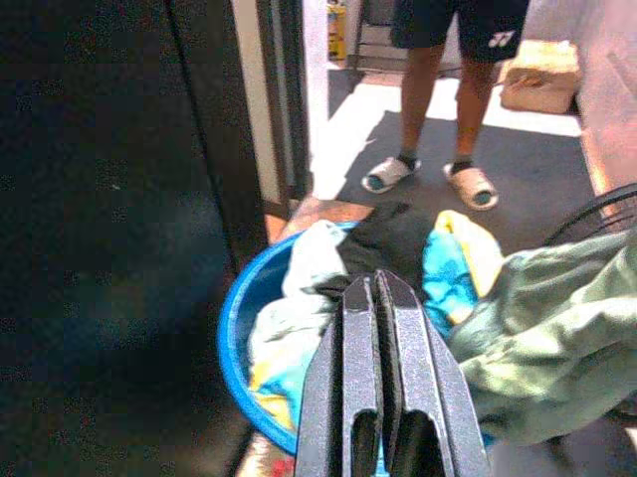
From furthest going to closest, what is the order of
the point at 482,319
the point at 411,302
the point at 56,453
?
the point at 482,319, the point at 56,453, the point at 411,302

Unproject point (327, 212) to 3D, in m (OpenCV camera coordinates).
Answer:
(0.022, -0.094, 1.367)

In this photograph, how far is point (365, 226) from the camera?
48.9cm

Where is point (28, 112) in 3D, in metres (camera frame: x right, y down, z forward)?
(-0.153, -0.067, 0.210)

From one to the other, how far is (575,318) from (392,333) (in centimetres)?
20.8

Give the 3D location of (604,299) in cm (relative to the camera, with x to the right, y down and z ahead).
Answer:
(16.5, 3.5, 23.5)

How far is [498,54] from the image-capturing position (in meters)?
1.112

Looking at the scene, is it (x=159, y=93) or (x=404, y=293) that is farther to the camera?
(x=159, y=93)

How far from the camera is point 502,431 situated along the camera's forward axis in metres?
0.295

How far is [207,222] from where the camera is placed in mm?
410

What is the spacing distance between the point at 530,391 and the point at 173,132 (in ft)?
1.061

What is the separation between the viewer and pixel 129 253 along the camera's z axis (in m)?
0.308

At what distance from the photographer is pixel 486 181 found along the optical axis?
1.387 metres

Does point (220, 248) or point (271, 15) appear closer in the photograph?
point (220, 248)

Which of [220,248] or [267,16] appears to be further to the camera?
[267,16]

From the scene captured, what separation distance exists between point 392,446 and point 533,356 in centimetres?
22.2

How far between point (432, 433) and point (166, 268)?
328mm

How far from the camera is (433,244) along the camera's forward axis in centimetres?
47.2

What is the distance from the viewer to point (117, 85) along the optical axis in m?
0.264

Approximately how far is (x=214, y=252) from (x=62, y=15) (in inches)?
10.05

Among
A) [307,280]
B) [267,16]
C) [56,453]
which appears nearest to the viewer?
[56,453]

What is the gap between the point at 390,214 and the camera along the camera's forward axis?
19.17 inches

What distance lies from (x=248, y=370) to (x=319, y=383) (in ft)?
1.125
